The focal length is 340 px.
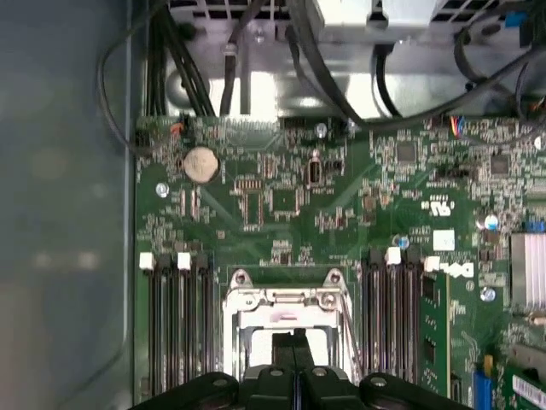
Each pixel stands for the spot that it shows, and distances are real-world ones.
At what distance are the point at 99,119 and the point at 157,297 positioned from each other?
0.101 meters

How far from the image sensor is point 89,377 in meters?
0.153

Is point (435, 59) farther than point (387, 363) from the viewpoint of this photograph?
Yes

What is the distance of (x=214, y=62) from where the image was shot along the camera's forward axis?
0.222 meters

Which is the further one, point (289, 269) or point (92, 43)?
point (289, 269)

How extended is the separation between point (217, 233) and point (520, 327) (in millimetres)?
191

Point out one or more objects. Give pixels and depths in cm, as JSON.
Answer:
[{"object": "green motherboard", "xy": [340, 221], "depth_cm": 20.2}]

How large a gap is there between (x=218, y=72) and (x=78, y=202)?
12.5 centimetres

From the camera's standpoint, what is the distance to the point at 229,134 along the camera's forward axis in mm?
203

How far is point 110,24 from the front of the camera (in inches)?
6.85

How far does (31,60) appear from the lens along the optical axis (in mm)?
116

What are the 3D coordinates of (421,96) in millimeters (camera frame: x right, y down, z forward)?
(97, -72, 218)

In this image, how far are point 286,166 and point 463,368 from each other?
161 mm

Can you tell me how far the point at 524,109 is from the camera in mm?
202

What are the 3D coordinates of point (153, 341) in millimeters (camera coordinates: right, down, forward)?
(-68, 77, 195)

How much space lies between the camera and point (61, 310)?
13.3 cm

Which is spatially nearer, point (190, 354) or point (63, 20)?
point (63, 20)

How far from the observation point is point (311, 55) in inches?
5.58
